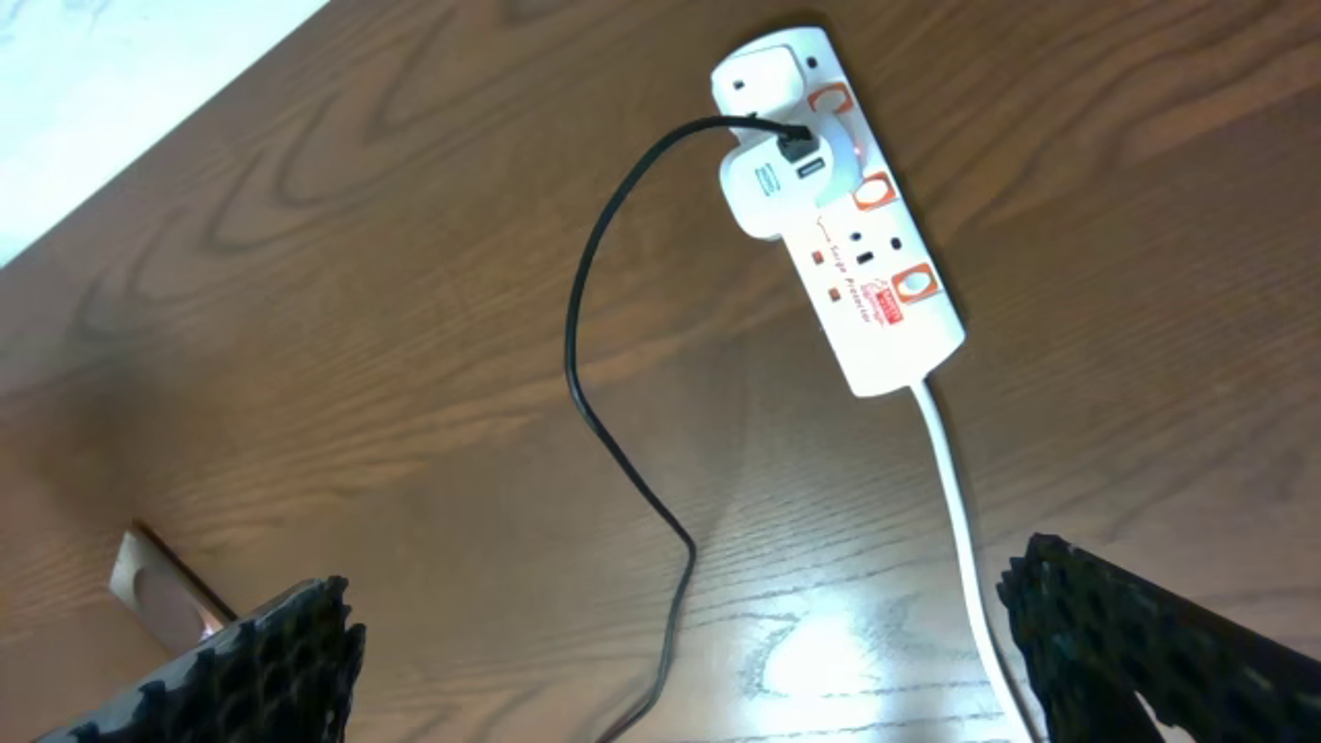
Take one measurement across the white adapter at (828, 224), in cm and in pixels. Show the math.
Physical size ~ 20.5 cm
Endpoints: (743, 48), (905, 385)
Size in the image = sqrt((905 - 743)**2 + (385 - 48)**2) = 374 px
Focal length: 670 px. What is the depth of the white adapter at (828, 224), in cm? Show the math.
Depth = focal length * physical size / size in the image = 670 * 20.5 / 374 = 36.7 cm
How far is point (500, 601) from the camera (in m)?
0.489
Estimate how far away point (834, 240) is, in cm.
36.6
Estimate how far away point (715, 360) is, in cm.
41.9
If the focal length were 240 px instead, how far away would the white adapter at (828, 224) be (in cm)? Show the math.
Depth = focal length * physical size / size in the image = 240 * 20.5 / 374 = 13.2 cm
